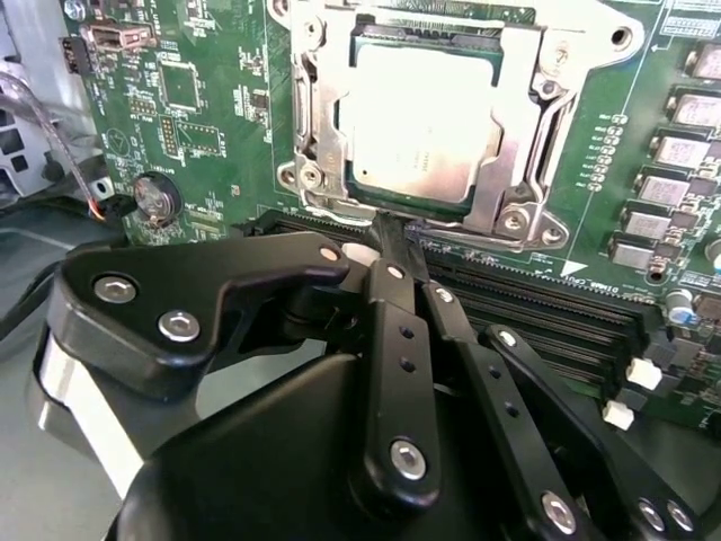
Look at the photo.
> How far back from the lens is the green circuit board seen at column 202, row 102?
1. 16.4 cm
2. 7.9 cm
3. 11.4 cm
1. 16.4 cm
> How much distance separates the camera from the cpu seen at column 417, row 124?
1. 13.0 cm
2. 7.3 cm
1. 13.0 cm
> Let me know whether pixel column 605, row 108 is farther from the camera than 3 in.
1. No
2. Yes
2. Yes
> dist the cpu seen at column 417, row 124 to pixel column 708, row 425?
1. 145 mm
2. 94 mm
1. 145 mm
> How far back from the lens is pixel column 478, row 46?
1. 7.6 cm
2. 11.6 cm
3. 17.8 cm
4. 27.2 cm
2. 11.6 cm
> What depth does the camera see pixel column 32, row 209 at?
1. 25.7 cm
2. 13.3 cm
1. 25.7 cm
